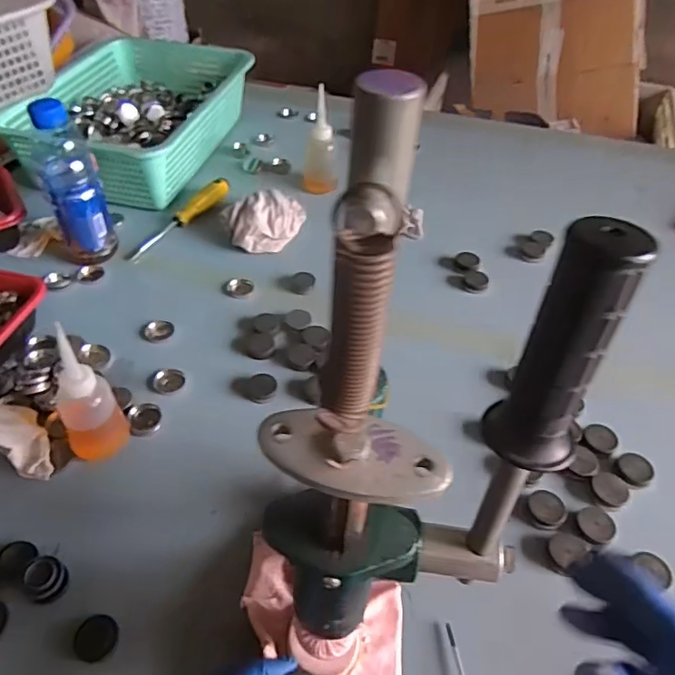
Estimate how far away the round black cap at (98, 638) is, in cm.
41.8
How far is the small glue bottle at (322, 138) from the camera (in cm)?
82.6
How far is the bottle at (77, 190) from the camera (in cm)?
67.1
